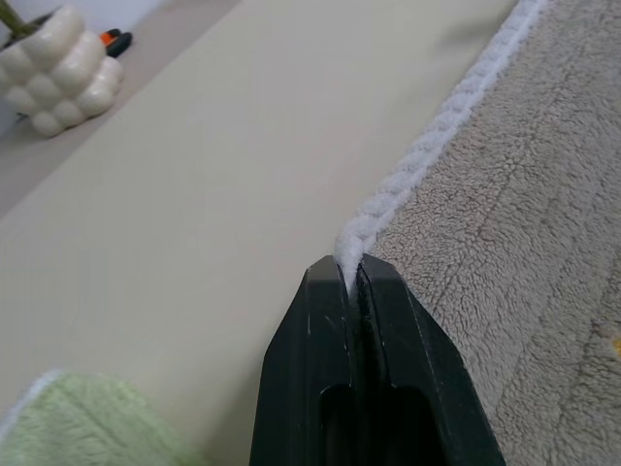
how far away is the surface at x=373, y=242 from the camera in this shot I'd say 4.1 inches.
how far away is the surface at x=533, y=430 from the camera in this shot I'd say 3.1 inches.
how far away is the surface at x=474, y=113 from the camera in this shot I'd say 5.1 inches.
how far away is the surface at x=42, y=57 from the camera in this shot I'd say 13.3 inches.
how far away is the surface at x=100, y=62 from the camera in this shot I'd say 15.4 inches.
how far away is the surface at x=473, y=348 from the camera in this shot I'd say 3.5 inches.
